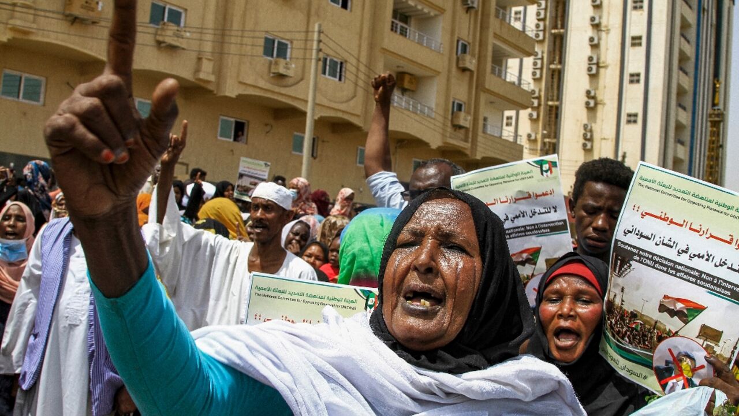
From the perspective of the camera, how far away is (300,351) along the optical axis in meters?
1.81

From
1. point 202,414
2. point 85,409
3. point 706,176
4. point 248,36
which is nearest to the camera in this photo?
point 202,414

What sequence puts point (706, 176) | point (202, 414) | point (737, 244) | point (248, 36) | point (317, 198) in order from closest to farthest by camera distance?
point (202, 414), point (737, 244), point (317, 198), point (248, 36), point (706, 176)

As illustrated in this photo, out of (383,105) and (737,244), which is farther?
(383,105)

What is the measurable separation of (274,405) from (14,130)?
655 inches

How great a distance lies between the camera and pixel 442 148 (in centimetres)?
2875

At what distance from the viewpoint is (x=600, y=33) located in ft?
140

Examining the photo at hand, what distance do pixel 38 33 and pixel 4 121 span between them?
2.20 meters

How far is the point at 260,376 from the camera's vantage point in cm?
171

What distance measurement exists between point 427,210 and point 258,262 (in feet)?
7.74

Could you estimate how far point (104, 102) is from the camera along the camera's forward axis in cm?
121

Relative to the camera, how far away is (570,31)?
143 feet

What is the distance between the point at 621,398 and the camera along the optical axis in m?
2.55

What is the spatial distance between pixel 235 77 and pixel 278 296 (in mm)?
17163

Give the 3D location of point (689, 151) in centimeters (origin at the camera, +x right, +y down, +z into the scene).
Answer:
(2054, -362, 4606)

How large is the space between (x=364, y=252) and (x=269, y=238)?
94cm

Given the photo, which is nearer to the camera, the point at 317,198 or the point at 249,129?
the point at 317,198

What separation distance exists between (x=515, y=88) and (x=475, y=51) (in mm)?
3348

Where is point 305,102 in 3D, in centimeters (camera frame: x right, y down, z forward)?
(-192, -314, 2138)

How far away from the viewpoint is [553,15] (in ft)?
144

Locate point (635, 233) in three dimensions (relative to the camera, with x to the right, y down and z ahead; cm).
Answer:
(94, 9, 252)

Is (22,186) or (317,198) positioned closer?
(22,186)

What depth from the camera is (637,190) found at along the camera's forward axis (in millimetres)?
2549
